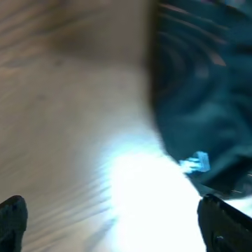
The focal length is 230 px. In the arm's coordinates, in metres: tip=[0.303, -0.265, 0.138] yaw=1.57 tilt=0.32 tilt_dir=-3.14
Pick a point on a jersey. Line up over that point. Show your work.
Jersey: pixel (237, 105)
Spot straight below the gripper: (112, 140)
Gap right in the picture ≈ 0.124 m
Gap up in the picture ≈ 0.039 m
Picture right, in the arm's axes = (cos(yaw), sin(yaw)) = (cos(1.57), sin(1.57)) = (0.001, 1.000)
Picture up, in the arm's axes = (-sin(yaw), cos(yaw)) = (-1.000, 0.001)
Move = gap right · picture right + gap up · picture up = 0.124 · (0.001, 1.000) + 0.039 · (-1.000, 0.001) = (-0.039, 0.124) m
New position = tip + move = (0.303, -0.265) + (-0.039, 0.124) = (0.264, -0.141) m
Distance to move = √((-0.039)² + 0.124²) = 0.130 m
Lined up before moving (within 0.02 m)? 0.130 ≥ 0.02, so no
